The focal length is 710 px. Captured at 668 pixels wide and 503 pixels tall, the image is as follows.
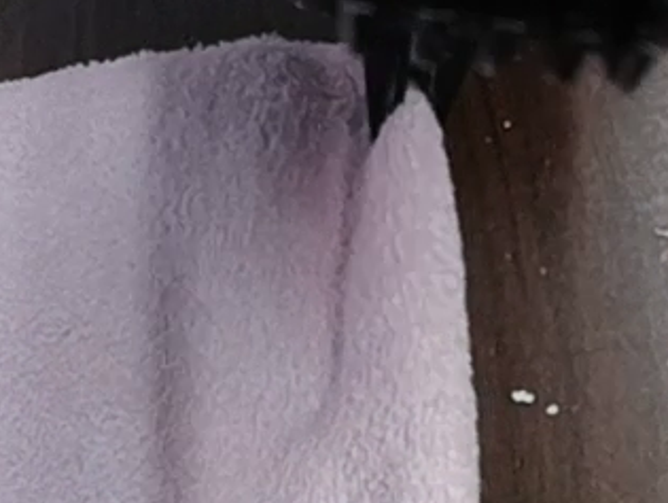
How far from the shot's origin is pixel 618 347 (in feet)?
0.49

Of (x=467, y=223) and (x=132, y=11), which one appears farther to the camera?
(x=132, y=11)

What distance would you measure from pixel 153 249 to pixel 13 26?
0.399 ft

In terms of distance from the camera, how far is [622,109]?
0.556ft

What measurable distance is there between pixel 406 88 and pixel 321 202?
0.04m

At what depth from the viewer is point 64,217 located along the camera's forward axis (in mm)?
190

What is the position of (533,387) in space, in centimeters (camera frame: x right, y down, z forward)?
(4.4, 3.0, 15.1)

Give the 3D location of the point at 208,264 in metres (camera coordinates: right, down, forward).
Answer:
(-0.031, 0.003, 0.175)

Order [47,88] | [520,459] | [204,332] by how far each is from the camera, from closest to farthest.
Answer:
[520,459]
[204,332]
[47,88]

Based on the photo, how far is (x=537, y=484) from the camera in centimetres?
14.3

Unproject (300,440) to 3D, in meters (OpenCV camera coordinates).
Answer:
(-0.008, 0.040, 0.149)

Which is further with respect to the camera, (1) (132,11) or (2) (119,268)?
(1) (132,11)

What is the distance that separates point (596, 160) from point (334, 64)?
73 millimetres

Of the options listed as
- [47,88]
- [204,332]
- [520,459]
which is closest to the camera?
[520,459]

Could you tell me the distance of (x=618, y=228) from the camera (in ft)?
0.52

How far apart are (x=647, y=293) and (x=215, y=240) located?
0.10 meters

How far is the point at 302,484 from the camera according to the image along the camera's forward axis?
0.472 feet

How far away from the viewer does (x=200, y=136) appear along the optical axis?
188mm

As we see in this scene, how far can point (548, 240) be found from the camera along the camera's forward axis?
0.532 ft

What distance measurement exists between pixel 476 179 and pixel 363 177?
28mm

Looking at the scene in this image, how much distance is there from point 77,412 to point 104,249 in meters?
0.04

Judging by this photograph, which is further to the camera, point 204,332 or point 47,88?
point 47,88

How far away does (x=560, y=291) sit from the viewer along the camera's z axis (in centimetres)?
15.7
